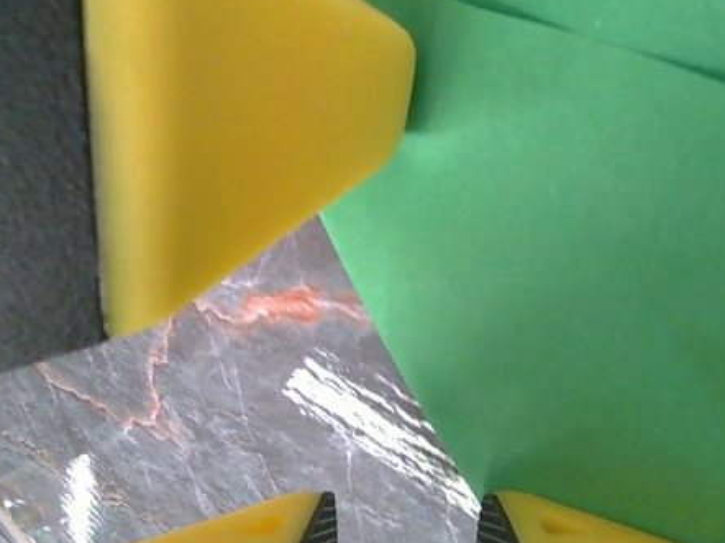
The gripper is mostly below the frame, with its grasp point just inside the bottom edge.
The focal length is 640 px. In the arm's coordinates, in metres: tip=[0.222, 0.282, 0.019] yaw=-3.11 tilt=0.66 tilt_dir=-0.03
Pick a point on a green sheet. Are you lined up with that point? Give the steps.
Green sheet: pixel (619, 268)
Going straight down, the gripper lands at: (441, 494)
Error right in the picture ≈ 0.022 m
Error up in the picture ≈ 0.043 m
Picture right, in the arm's axes = (cos(yaw), sin(yaw)) = (cos(-3.11), sin(-3.11)) = (-1.000, -0.032)
Picture up, in the arm's axes = (-sin(yaw), cos(yaw)) = (0.032, -1.000)
Move = error right × picture right + error up × picture up = 0.022 × (-1.000, -0.032) + 0.043 × (0.032, -1.000) = (-0.021, -0.044) m
New position = tip + move = (0.222, 0.282) + (-0.021, -0.044) = (0.201, 0.238) m
Length of the move = √((-0.021)² + (-0.044)²) = 0.049 m
Lined up (within 0.02 m)? 0.049 ≥ 0.02, so no
